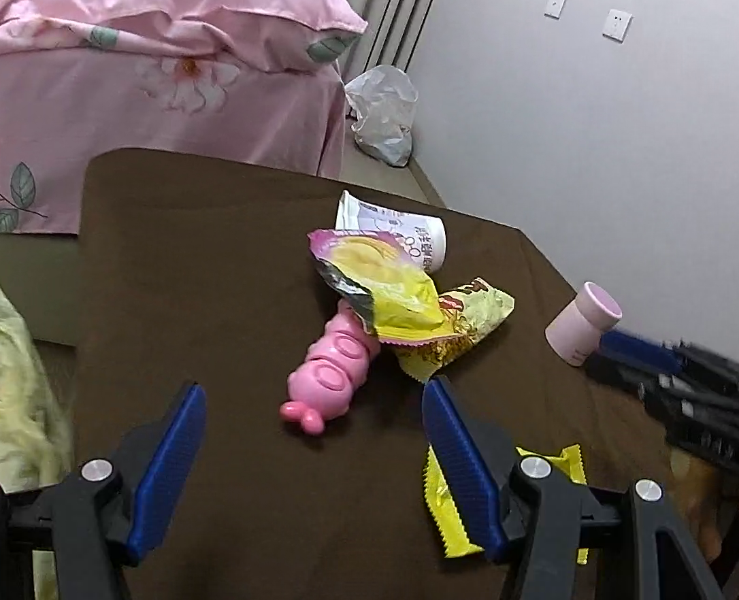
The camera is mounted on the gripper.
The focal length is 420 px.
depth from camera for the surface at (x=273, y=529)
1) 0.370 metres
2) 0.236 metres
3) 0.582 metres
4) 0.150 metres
4
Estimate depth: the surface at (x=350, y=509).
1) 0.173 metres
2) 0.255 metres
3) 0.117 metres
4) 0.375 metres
1
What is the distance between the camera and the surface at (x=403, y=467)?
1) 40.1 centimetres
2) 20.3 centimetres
2
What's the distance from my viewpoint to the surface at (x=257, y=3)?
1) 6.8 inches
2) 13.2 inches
2
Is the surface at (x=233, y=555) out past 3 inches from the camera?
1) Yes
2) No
1
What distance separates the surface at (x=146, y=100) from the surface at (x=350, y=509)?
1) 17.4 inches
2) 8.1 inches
1
